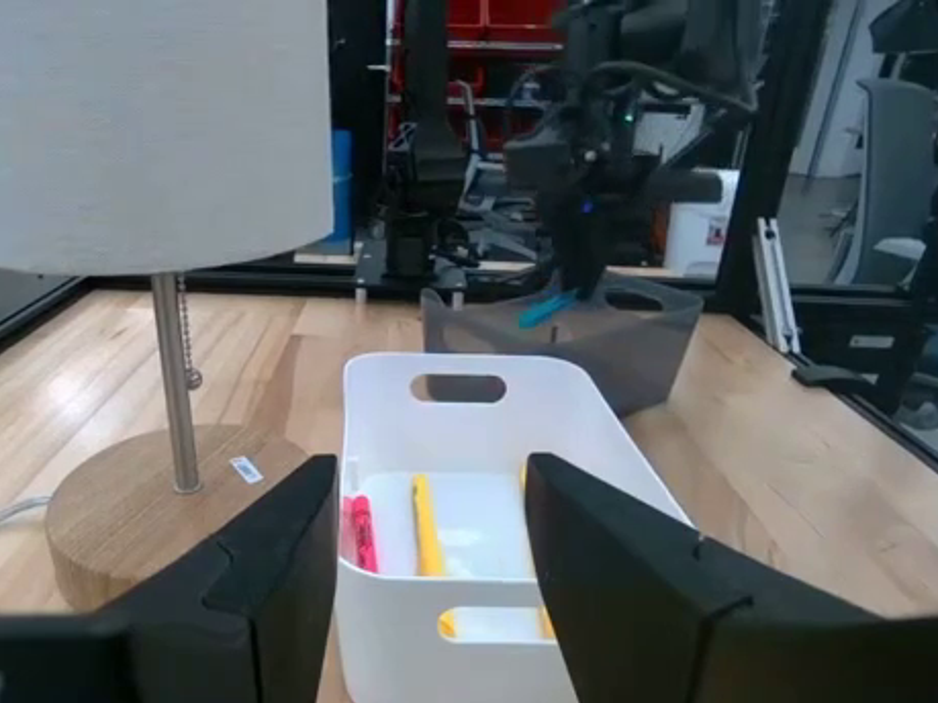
Query: Left/right offset of the white tray @ (x=618, y=438) with respect to the end effector, in millimetres? Tell me briefly.
Result: From here, 107 mm right.
Query: What forward distance along the approach axis separates the fingertips from the white tray @ (x=618, y=438), in millimetres? Tell me briefly.
Result: Roughly 197 mm.
